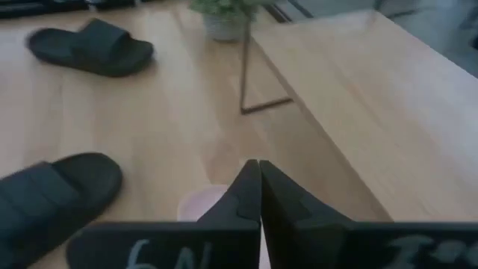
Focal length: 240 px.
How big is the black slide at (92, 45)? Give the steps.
Actual size: about 24.1 cm
Opposite edges: (35, 32), (151, 59)
Size in pixels = sqrt((151 - 35)^2 + (59 - 32)^2) = 119 px
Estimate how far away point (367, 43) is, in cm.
28.7
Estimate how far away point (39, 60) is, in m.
0.472
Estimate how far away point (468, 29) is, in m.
2.288
